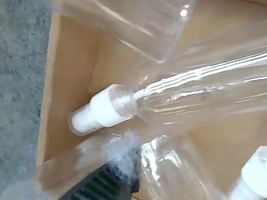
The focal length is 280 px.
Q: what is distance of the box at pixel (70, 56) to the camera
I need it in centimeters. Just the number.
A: 17.2
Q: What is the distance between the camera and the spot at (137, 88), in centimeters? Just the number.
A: 17.6
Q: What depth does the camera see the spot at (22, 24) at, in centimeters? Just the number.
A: 20.6
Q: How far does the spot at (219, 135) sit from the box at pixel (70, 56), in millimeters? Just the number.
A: 101
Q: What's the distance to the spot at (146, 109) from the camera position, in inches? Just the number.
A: 7.0
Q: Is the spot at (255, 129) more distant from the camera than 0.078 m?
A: Yes.
